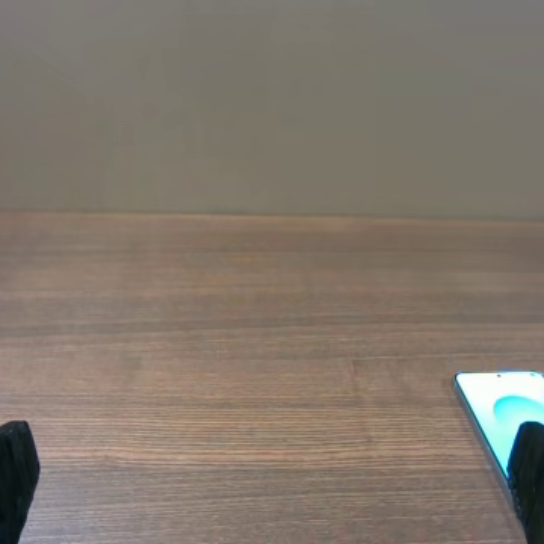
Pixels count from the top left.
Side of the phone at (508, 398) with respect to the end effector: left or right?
right
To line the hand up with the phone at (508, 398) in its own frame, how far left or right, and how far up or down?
right 163 millimeters, then down 159 millimeters
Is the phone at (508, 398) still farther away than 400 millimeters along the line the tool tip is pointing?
no
